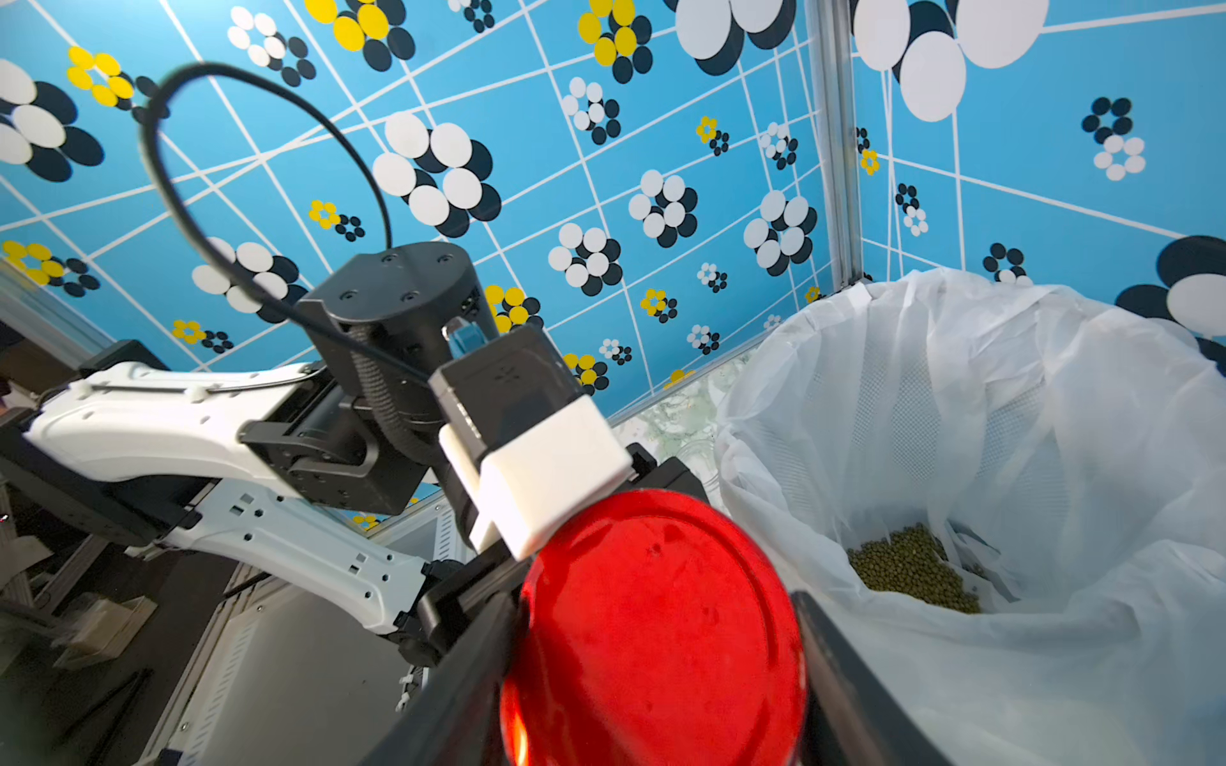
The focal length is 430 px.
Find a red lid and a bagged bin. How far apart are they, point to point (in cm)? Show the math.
Red lid: pixel (658, 668), depth ≈ 7.7 cm
Bagged bin: pixel (1015, 416), depth ≈ 30.7 cm
Offset in the image plane ≈ 26.8 cm
Depth offset = 30.7 − 7.7 = 23.0 cm
Distance = √(offset in the image plane² + depth offset²) = √(26.8² + 23.0²) = 35.3 cm
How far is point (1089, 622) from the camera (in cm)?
16.1
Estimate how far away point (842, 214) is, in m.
0.70
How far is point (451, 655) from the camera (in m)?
0.07
